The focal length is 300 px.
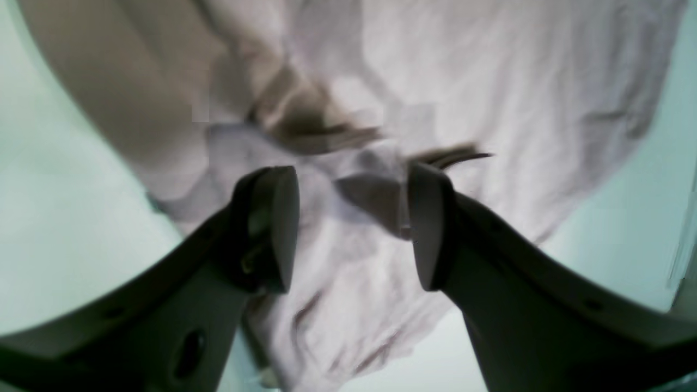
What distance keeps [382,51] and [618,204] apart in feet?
1.043

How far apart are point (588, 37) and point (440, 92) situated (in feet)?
0.398

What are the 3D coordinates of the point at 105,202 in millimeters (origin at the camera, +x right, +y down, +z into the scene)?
(-106, 3, 128)

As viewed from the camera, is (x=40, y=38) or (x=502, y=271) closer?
(x=502, y=271)

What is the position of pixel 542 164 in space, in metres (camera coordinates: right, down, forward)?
(0.149, -0.025, 0.230)

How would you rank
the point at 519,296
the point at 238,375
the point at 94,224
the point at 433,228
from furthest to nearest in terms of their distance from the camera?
the point at 238,375, the point at 94,224, the point at 433,228, the point at 519,296

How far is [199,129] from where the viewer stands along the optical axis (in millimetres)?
131

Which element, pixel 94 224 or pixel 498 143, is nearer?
pixel 94 224

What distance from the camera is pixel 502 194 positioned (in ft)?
0.743

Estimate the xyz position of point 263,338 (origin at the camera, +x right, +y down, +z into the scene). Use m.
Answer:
(-0.054, 0.090, 0.189)

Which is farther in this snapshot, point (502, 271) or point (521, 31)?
point (521, 31)

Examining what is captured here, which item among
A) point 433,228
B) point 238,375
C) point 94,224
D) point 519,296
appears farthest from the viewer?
point 238,375

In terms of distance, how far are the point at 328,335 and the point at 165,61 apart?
0.188 meters

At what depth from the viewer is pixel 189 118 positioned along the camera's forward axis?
0.128 meters

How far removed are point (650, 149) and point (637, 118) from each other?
5.5 cm

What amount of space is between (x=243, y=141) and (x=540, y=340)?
0.131m

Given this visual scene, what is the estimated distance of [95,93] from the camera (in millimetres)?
112

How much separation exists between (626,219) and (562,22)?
10.39 inches

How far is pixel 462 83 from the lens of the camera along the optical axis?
17.4cm

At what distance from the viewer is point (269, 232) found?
0.082m

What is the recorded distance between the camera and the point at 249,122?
0.452 ft

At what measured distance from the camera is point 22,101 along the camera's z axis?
0.347 ft

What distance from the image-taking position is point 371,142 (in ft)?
0.545
